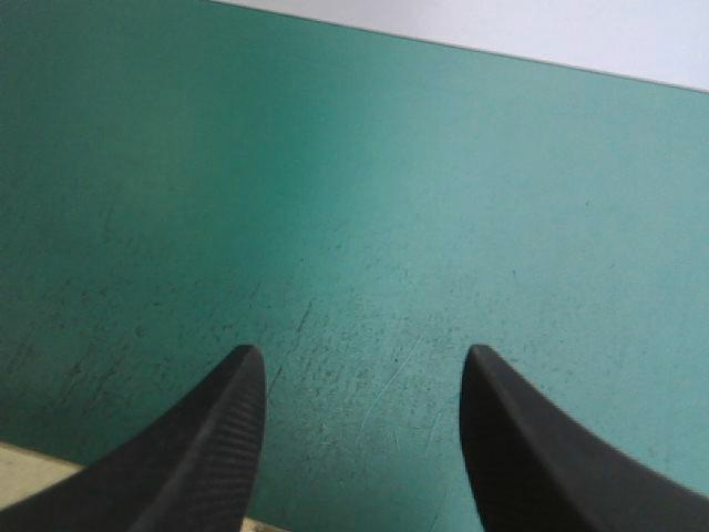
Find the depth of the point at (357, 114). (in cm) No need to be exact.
around 50 centimetres
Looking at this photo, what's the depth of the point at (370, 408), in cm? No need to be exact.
around 40 centimetres
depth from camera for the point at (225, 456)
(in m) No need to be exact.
around 0.09 metres
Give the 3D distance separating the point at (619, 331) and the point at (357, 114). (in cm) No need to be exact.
around 28 centimetres
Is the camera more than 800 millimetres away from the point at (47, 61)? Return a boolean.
false
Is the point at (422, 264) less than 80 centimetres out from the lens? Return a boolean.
true
